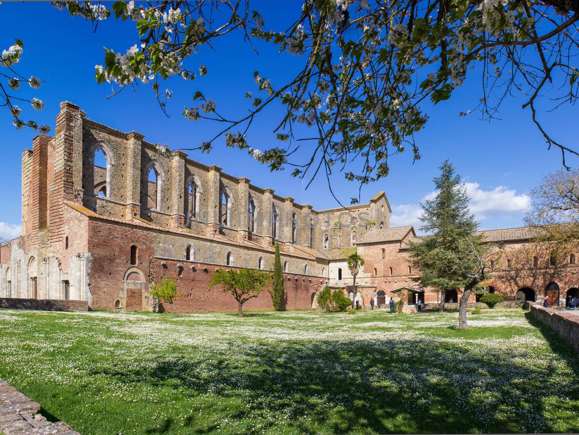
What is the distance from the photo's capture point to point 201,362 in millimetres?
8274

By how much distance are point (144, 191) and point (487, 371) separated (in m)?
30.8

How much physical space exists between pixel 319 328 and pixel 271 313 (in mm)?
16942

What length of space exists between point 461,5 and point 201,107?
3.18 metres

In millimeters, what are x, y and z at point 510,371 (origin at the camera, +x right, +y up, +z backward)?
(4492, -3140, -7944)

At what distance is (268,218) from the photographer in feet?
151

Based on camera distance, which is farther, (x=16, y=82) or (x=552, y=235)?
(x=552, y=235)

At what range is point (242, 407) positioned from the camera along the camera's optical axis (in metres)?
5.29

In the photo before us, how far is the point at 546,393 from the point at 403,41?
605 cm

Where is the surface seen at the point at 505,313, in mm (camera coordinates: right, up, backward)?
(15604, -6928, -28221)

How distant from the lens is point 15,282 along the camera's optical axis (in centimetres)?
2873

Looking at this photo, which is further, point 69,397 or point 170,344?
point 170,344

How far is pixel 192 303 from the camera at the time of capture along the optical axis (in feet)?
99.7

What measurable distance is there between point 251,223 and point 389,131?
139 feet

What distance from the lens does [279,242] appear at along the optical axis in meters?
49.3

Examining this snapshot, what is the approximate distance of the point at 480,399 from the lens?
6004 mm

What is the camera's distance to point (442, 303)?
3486 cm

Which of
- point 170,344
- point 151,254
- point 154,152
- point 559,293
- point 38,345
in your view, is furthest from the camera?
point 559,293

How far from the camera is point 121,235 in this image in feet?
84.5

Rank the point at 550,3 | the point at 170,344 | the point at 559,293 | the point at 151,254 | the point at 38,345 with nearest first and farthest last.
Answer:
the point at 550,3, the point at 38,345, the point at 170,344, the point at 151,254, the point at 559,293

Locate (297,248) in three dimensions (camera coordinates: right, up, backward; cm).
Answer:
(105, -404, -4958)

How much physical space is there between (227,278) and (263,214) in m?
20.1

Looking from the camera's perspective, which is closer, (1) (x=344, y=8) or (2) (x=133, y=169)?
(1) (x=344, y=8)
